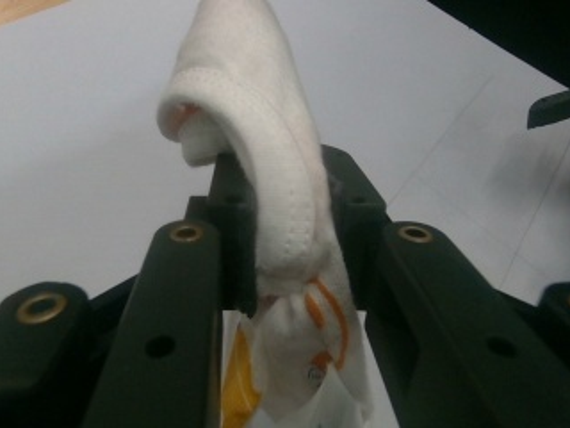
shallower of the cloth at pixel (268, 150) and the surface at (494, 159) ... The cloth at pixel (268, 150).
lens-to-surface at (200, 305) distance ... 6.0 cm.
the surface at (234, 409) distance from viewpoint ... 10.1 cm.
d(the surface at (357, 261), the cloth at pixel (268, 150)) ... 3.4 cm.
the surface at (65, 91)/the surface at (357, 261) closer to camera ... The surface at (357, 261).
